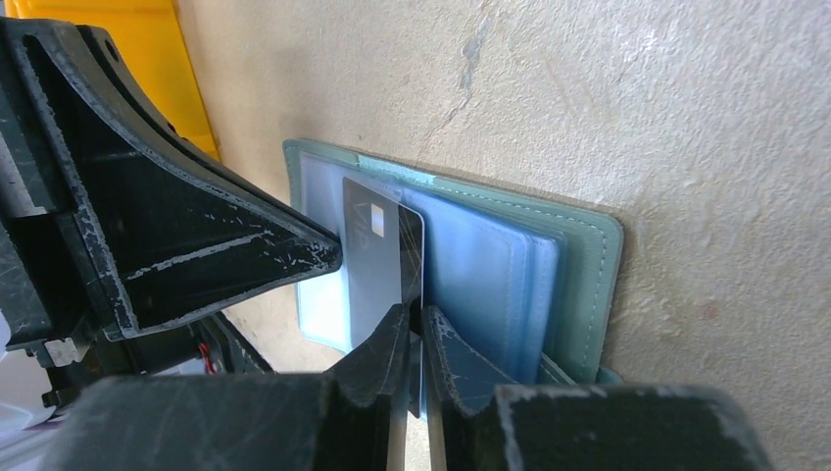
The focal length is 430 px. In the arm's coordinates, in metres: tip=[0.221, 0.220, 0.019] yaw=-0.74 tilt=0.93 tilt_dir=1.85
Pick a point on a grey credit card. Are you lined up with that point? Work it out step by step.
Grey credit card: pixel (385, 226)
Spot straight below the gripper: (442, 305)
Offset right in the image ~ -0.020 m
Offset up in the image ~ 0.028 m
Image right, in the arm's axes = (cos(yaw), sin(yaw)) = (cos(-0.74), sin(-0.74)) = (0.738, -0.674)
Image up, in the arm's axes = (-sin(yaw), cos(yaw)) = (0.674, 0.738)
Move = offset right * image right + offset up * image up = -0.020 * (0.738, -0.674) + 0.028 * (0.674, 0.738) = (0.004, 0.034) m
Target = tip + move = (0.221, 0.220) + (0.004, 0.034) = (0.225, 0.254) m
Distance to move = sqrt(0.004**2 + 0.034**2) = 0.034 m
Lined up (within 0.02 m)? 0.034 >= 0.02, so no
